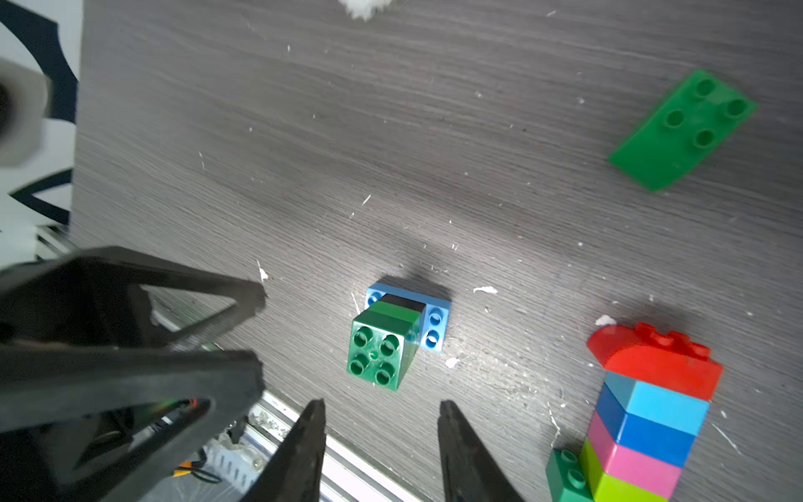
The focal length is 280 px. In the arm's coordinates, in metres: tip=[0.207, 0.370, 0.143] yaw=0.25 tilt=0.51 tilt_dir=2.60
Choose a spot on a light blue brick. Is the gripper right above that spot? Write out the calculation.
Light blue brick: at (645, 400)
Going straight down, the gripper lands at: (447, 314)
Gap right in the picture: about 0.110 m
Gap up in the picture: about -0.029 m
Picture right, in the arm's axes = (cos(yaw), sin(yaw)) = (cos(0.25), sin(0.25)) = (0.969, 0.247)
Picture up, in the arm's axes = (-sin(yaw), cos(yaw)) = (-0.247, 0.969)
Move = gap right * picture right + gap up * picture up = 0.110 * (0.969, 0.247) + (-0.029) * (-0.247, 0.969) = (0.114, -0.001) m
Target = tip + move = (0.207, 0.370) + (0.114, -0.001) = (0.321, 0.369) m
Distance to move = sqrt(0.114^2 + (-0.001)^2) = 0.114 m
Lined up (within 0.02 m)? 0.114 >= 0.02, so no
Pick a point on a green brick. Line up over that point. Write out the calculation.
Green brick: at (704, 110)
Going straight down, the gripper lands at: (447, 314)
Gap right in the picture: about 0.125 m
Gap up in the picture: about 0.114 m
Picture right, in the arm's axes = (cos(yaw), sin(yaw)) = (cos(0.25), sin(0.25)) = (0.969, 0.247)
Picture up, in the arm's axes = (-sin(yaw), cos(yaw)) = (-0.247, 0.969)
Move = gap right * picture right + gap up * picture up = 0.125 * (0.969, 0.247) + 0.114 * (-0.247, 0.969) = (0.093, 0.141) m
Target = tip + move = (0.207, 0.370) + (0.093, 0.141) = (0.300, 0.511) m
Distance to move = sqrt(0.093^2 + 0.141^2) = 0.169 m
Lined up to begin with (within 0.02 m)? 0.169 >= 0.02, so no
